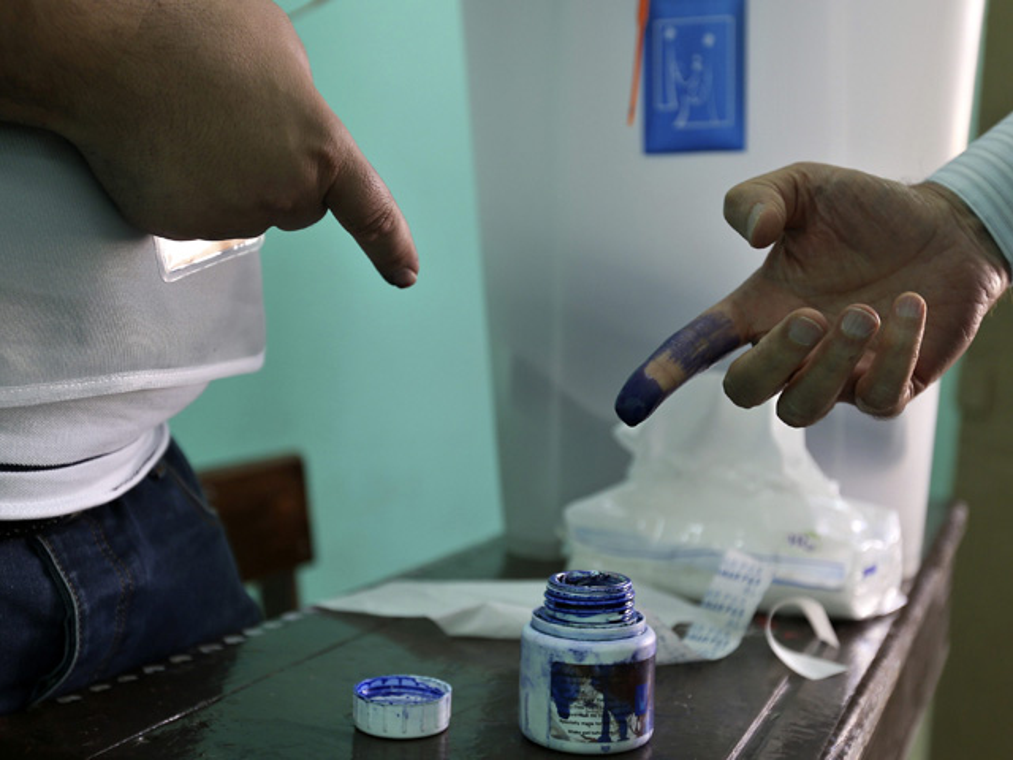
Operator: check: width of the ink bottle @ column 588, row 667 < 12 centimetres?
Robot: Yes
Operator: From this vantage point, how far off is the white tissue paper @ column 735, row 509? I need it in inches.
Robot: 33.8 inches
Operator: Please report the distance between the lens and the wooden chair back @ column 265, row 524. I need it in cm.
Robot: 113.9 centimetres
